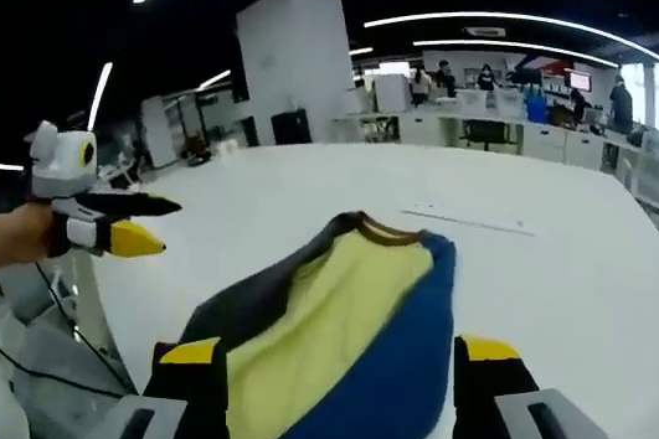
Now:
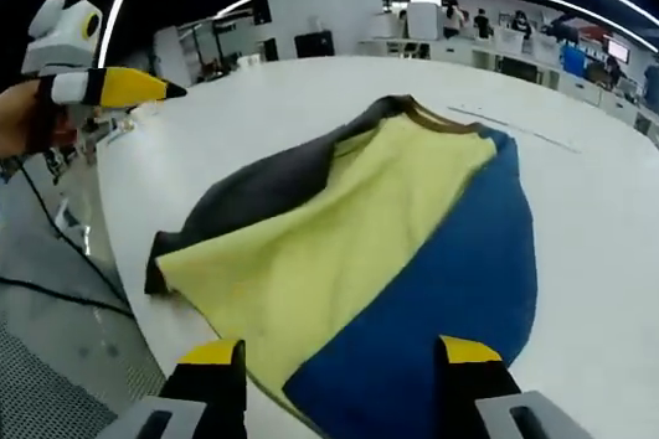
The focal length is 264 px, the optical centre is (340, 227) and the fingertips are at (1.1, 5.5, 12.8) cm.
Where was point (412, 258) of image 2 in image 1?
[347, 373]
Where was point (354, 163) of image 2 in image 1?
[311, 285]
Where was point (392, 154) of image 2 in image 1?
[341, 277]
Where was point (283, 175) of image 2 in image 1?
[249, 304]
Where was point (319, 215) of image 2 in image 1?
[278, 342]
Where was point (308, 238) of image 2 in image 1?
[271, 359]
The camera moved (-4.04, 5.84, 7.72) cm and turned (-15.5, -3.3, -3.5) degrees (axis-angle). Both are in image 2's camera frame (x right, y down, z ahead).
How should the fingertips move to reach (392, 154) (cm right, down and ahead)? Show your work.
Match in image 1: (341, 277)
Lens distortion: too large to triangulate
Estimated depth ≈ 29.9 cm
Right of the camera ≈ 6.2 cm
Down from the camera ≈ -8.7 cm
Offset = (right, down, depth) − fingertips = (6.2, -8.7, 29.9) − (1.1, 5.5, 12.8) = (5.1, -14.2, 17.1) cm
Between the fingers? no
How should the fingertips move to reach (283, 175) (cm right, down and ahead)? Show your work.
Match in image 1: (249, 304)
Lens distortion: too large to triangulate
Estimated depth ≈ 27.3 cm
Right of the camera ≈ -6.0 cm
Down from the camera ≈ -5.6 cm
Offset = (right, down, depth) − fingertips = (-6.0, -5.6, 27.3) − (1.1, 5.5, 12.8) = (-7.1, -11.1, 14.5) cm
Between the fingers? no
